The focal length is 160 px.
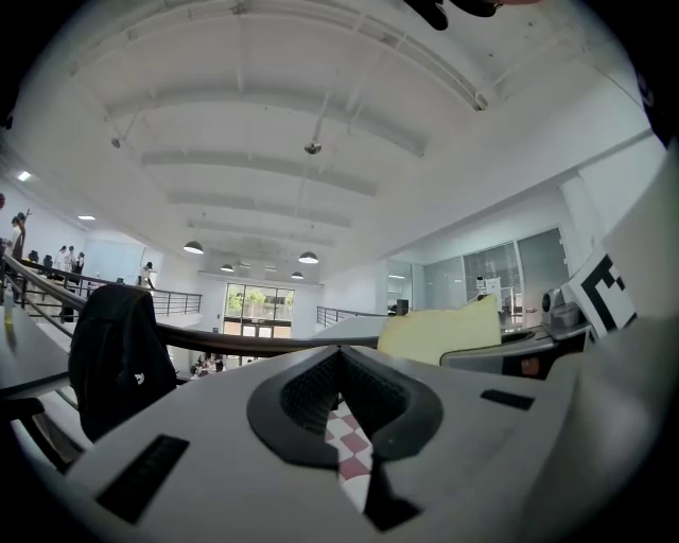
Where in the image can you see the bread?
(439, 331)

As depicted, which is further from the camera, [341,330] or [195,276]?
[195,276]

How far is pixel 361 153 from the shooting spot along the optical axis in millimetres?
2426

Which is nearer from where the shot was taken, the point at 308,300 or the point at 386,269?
the point at 386,269

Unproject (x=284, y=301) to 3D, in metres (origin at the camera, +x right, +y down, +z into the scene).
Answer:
(-2.272, 1.369, 6.506)

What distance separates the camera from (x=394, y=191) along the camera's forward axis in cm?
285.1

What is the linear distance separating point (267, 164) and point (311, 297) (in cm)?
517.2

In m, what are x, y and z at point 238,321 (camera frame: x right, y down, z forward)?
(-4.229, 2.216, 5.933)

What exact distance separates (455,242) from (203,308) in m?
8.938

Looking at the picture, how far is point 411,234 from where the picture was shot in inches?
94.65

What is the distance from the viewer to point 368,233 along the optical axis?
12.059 ft

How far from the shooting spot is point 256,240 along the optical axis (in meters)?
5.243

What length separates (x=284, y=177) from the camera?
3045 mm

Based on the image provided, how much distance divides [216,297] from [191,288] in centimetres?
119.0

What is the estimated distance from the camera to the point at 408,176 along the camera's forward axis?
8.063 feet

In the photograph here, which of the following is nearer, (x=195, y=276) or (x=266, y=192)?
(x=266, y=192)

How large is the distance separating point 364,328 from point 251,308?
18.368 feet

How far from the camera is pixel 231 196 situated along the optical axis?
3.520 m
